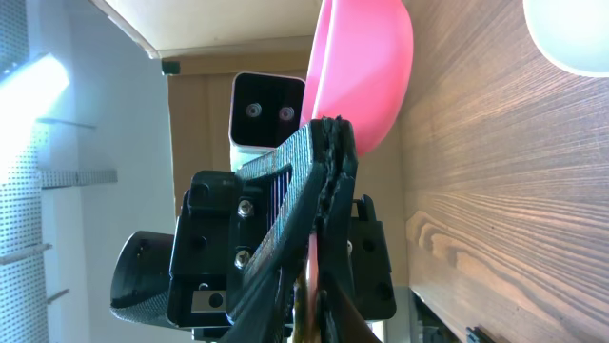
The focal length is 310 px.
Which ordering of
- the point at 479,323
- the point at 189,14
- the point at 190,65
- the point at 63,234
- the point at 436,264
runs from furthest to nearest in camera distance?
1. the point at 63,234
2. the point at 190,65
3. the point at 189,14
4. the point at 436,264
5. the point at 479,323

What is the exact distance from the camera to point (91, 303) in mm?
2419

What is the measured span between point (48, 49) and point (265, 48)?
207.0 cm

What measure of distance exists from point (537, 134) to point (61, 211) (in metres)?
2.80

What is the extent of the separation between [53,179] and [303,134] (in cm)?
274.2

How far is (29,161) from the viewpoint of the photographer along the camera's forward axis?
6.609 feet

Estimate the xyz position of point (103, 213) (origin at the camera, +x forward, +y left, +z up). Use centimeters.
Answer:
(242.1, 156.6, -33.9)

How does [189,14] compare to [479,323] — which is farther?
[189,14]

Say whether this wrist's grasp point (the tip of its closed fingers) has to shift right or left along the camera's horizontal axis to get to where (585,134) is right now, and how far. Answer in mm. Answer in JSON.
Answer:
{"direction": "right", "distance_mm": 285}

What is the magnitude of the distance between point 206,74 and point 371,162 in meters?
0.60

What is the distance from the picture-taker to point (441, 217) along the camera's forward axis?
67.2 cm

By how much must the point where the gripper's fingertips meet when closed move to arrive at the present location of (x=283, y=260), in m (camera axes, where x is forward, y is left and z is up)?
(-0.005, 0.005, 0.009)

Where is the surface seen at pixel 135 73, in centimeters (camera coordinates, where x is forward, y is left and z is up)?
(241.6, 130.7, 76.6)

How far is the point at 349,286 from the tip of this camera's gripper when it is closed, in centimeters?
1.7

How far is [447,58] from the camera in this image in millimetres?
599

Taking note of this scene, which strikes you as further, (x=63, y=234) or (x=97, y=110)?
(x=97, y=110)

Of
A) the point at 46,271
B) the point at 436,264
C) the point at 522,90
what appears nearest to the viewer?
the point at 522,90

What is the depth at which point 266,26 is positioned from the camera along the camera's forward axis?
897 millimetres

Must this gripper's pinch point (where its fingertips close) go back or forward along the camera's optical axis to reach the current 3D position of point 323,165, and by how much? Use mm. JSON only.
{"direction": "back", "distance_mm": 18}

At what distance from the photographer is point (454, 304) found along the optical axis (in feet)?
2.07

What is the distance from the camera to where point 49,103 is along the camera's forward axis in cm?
198.6

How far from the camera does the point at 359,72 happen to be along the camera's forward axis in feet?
0.35

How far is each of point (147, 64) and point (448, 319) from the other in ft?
8.52

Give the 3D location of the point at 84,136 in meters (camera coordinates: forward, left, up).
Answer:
(2.422, 1.720, 0.272)

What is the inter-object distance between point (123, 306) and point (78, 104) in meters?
2.85

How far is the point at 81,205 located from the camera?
2415mm

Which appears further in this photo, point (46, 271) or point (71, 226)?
point (71, 226)
